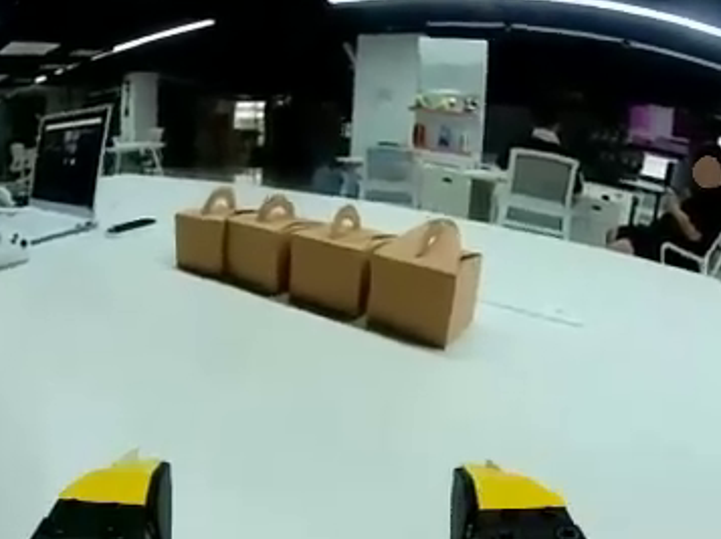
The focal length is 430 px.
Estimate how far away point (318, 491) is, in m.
0.24
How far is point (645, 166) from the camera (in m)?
2.40
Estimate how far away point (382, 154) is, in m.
3.40
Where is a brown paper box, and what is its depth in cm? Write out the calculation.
Location: (257, 241)
Opposite edges: (246, 284), (278, 197)
Size in the image = sqrt((278 - 246)^2 + (284 - 197)^2) = 93 px
Physical size ≈ 12.2 cm
Depth = focal length * physical size / size in the image = 430 * 12.2 / 93 = 56.4 cm
